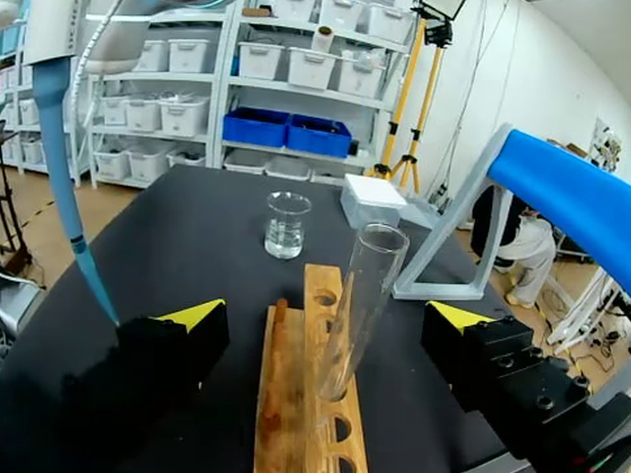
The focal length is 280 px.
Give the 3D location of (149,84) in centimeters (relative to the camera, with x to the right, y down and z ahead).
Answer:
(-146.0, -125.7, 180.4)

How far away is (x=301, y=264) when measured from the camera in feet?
1.356

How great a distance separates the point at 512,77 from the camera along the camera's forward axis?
6.206 ft

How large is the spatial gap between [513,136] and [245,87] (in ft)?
7.283

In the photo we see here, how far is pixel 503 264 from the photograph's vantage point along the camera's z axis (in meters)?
1.344

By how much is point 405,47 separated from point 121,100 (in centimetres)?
206.1

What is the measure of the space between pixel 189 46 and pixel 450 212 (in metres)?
1.872

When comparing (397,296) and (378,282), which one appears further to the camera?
(397,296)

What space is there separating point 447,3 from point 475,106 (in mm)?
1273

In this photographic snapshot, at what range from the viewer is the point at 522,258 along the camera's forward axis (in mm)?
1305

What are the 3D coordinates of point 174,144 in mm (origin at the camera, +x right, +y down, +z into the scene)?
(-1182, -730, 1995)

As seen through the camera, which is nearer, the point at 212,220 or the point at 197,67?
the point at 212,220

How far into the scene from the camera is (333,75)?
1.571 metres

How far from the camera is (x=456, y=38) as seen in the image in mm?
1731

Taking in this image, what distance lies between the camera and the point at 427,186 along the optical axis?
2.491m

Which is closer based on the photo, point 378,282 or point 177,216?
point 378,282

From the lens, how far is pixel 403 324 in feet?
1.103
